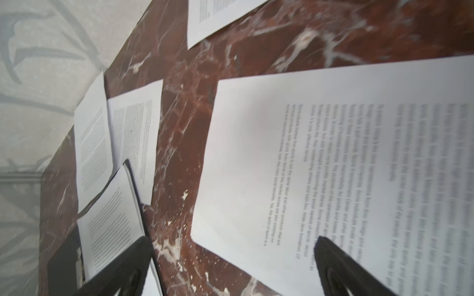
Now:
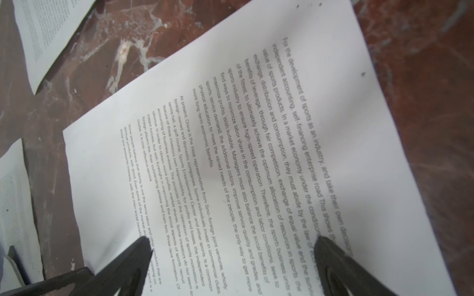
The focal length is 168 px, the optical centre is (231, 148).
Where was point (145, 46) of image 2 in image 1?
[335, 40]
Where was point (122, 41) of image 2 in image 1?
[307, 29]
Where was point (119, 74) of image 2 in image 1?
[293, 57]
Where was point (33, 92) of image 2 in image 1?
[188, 47]
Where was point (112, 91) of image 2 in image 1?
[280, 69]
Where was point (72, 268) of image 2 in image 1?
[183, 197]
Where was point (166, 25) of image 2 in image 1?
[370, 28]
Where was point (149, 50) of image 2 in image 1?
[339, 45]
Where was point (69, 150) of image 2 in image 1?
[212, 104]
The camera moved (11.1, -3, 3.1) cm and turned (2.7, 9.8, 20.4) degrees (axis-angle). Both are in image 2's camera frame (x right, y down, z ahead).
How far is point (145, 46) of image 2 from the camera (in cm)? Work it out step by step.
In image 1: (335, 40)
Lens distortion: small, but non-square pixels can throw off triangulation
Depth by eye ≈ 15.1 cm
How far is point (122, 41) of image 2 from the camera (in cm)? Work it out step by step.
In image 1: (307, 29)
Lens distortion: small, but non-square pixels can throw off triangulation
Depth by eye ≈ 16.3 cm
